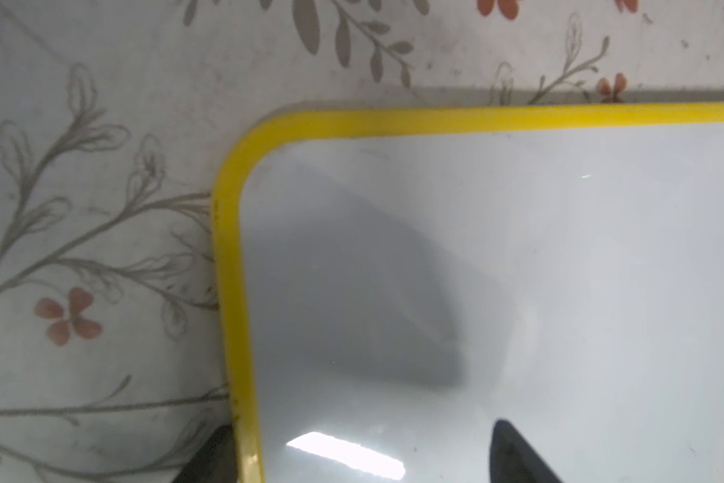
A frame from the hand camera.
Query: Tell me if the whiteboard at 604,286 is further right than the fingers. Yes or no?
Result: yes
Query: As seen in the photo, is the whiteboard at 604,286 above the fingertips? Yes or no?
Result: yes
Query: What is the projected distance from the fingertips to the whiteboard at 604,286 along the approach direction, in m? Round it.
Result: 0.04 m
